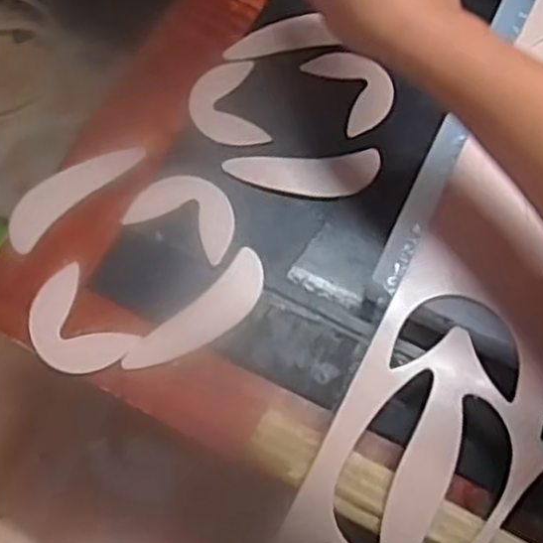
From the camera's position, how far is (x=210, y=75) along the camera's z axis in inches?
20.25

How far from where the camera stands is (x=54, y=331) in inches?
18.05

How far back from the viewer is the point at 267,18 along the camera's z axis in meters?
0.540

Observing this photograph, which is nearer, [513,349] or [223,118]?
[513,349]

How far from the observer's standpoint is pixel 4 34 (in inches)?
34.47

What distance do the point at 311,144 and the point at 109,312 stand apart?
17.4 cm

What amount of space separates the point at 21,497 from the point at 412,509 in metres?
0.418

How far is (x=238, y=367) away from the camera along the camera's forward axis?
17.77 inches

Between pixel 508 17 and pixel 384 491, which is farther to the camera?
pixel 508 17

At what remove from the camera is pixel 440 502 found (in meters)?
0.401

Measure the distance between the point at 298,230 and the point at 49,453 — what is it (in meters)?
0.365

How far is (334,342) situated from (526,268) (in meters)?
0.120

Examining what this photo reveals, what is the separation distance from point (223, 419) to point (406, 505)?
113 mm

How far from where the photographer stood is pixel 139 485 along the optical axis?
68.0 cm

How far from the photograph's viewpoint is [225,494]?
65.6cm

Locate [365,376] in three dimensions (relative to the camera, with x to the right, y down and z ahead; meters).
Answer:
(0.052, 0.057, 0.414)

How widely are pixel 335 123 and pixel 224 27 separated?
111 mm

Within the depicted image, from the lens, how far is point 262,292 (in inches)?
18.23

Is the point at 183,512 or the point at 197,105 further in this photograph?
the point at 183,512

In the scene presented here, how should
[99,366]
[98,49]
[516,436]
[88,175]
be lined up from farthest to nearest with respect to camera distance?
[98,49], [88,175], [99,366], [516,436]

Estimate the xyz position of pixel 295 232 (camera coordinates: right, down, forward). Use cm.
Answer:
(1.5, -2.5, 47.7)

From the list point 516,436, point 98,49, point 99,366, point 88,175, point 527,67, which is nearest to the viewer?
point 527,67

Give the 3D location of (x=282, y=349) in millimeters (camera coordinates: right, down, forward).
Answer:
(7, 47, 454)
